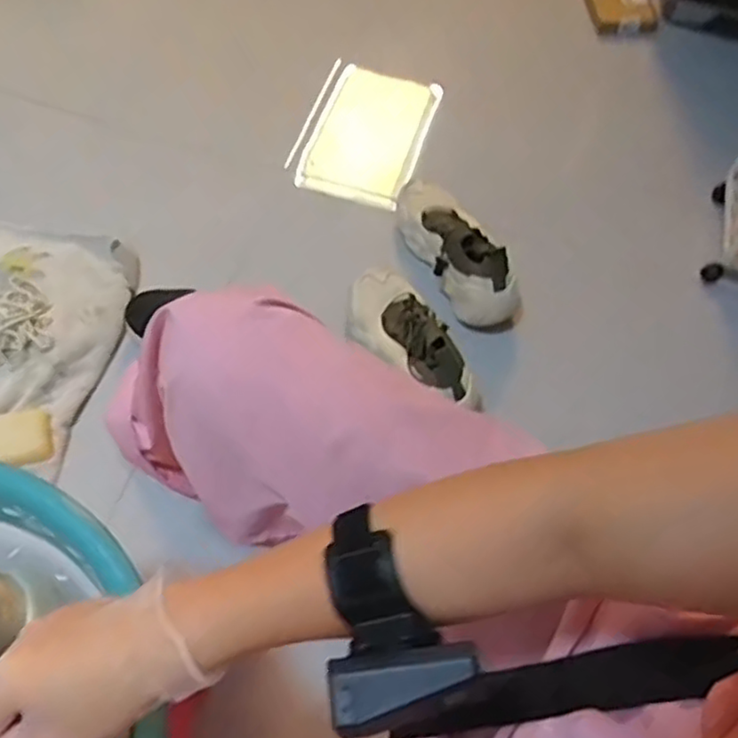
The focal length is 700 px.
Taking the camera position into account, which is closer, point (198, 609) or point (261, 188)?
point (198, 609)

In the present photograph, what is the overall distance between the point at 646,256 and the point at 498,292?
0.619 m

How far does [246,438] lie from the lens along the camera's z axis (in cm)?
44.6

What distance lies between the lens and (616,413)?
133.0cm

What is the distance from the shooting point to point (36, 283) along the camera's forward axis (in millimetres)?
1016

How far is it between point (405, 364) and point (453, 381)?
7.5 cm

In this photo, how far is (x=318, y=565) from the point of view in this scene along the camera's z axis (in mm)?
337

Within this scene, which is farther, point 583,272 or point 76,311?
point 583,272

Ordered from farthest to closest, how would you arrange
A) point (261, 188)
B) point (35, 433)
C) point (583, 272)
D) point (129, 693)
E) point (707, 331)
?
1. point (261, 188)
2. point (583, 272)
3. point (707, 331)
4. point (35, 433)
5. point (129, 693)

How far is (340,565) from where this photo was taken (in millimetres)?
329

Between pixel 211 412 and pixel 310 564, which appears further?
pixel 211 412

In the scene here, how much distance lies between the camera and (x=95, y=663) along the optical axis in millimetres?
338

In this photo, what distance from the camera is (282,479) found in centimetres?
45.7

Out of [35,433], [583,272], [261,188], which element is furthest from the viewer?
[261,188]

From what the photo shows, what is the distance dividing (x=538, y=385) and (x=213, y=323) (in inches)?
39.62

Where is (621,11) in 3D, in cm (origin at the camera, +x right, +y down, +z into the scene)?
(47.9, -67.9, 138.1)

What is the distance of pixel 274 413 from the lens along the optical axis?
16.98 inches

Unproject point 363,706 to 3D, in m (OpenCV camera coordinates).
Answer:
(-0.003, 0.151, 0.312)

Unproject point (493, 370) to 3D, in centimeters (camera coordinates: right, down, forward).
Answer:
(23.6, 0.4, 134.6)

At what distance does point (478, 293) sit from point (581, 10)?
2.599ft

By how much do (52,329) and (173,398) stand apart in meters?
0.574

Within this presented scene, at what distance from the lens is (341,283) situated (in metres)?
1.786

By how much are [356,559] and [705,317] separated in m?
0.991
